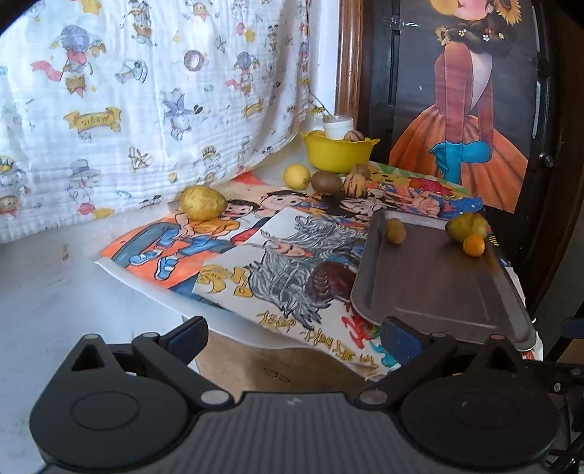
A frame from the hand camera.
Compared with 1 inch, is the golden fruit at pixel [356, 183] wider? Yep
The dull yellow oval fruit at pixel [201, 203] is the target. Which way does the golden fruit at pixel [356, 183] have to move in the image to reach it, right or left? left
Using the round fruit at pixel [296, 175] as the anchor, say whether the dull yellow oval fruit at pixel [201, 203] is right or left of it in the image. left
Does the width of the round fruit at pixel [296, 175] exceed 1 inch? Yep
